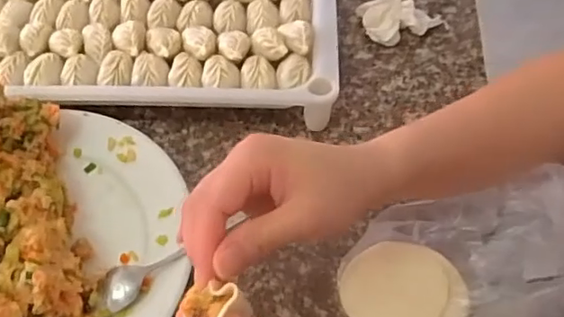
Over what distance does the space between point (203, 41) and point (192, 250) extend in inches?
9.41

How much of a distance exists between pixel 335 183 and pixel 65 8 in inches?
13.26

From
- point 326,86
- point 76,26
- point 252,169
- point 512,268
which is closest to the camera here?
point 252,169

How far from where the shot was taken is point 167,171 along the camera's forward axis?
1.415 ft

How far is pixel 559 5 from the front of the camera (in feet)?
6.128

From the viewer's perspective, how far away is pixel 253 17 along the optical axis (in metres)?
0.507

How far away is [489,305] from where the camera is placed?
0.335 meters

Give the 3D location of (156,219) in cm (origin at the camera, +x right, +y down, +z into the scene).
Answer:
(-9.1, 4.5, 40.9)

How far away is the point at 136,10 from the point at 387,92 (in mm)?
231

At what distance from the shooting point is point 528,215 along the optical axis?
399 mm

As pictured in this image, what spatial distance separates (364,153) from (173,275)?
0.150 m

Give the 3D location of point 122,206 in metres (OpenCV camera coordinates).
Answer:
(-0.119, 0.037, 0.419)

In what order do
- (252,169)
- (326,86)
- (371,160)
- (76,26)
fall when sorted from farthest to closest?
(76,26) → (326,86) → (371,160) → (252,169)

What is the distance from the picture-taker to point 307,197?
0.298 metres

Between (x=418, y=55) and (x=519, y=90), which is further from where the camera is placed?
(x=418, y=55)

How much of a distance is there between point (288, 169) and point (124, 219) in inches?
6.72

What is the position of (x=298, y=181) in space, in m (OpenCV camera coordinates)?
(0.007, 0.013, 0.297)

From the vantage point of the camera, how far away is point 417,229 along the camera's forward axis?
0.405m

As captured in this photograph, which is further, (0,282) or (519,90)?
(519,90)

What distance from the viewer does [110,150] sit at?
17.38 inches

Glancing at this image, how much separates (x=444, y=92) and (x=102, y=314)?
32.8cm

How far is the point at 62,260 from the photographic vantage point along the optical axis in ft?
1.154

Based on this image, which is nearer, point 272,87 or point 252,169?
point 252,169
